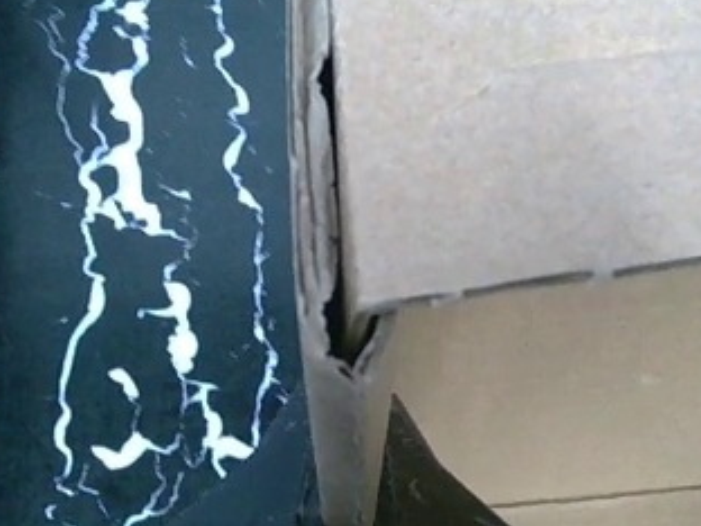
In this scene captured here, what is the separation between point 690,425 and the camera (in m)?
0.193

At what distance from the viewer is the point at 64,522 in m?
0.242

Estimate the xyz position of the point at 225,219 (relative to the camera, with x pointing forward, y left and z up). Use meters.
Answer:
(0.276, 0.039, 0.013)

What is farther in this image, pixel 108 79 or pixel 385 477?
pixel 108 79

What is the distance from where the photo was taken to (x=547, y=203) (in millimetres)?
68

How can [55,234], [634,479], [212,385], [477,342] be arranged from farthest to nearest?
[55,234] → [212,385] → [634,479] → [477,342]

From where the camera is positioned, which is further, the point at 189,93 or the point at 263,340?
the point at 189,93

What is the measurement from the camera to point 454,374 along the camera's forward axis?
0.179 m

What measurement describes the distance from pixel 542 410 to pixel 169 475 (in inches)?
4.45

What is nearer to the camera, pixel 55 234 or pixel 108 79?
pixel 55 234

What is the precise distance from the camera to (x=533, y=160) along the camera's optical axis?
0.070m

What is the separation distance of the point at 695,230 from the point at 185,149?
0.236 metres

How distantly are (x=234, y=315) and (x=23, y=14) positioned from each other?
0.453ft

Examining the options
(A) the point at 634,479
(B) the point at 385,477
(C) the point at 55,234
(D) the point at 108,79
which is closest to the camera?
(B) the point at 385,477

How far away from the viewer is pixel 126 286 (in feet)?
0.882

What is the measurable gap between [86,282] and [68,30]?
0.312 feet

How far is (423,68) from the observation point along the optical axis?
7.7 centimetres

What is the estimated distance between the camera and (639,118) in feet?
0.238

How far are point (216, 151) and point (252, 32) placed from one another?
47 millimetres

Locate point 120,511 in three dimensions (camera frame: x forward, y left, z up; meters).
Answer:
(0.242, 0.064, -0.069)

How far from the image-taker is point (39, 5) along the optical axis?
31.2 cm

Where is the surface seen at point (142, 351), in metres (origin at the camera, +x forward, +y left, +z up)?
(0.261, 0.062, -0.027)

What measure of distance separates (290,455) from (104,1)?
0.807 ft
